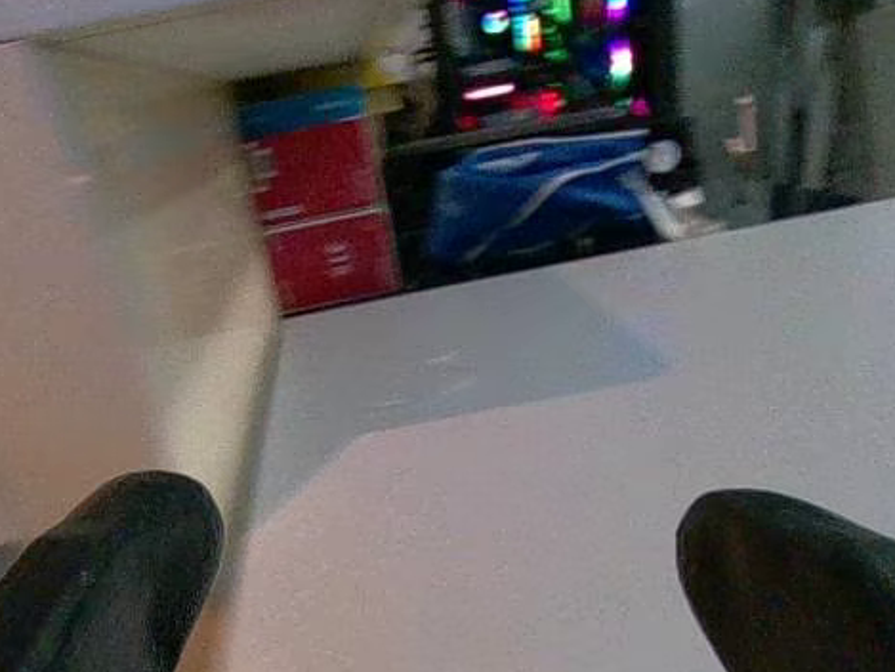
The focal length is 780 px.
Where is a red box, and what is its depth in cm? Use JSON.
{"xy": [336, 260], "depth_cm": 86.3}
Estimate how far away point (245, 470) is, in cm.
51.2
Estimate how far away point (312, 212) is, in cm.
84.3
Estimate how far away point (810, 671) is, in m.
0.077
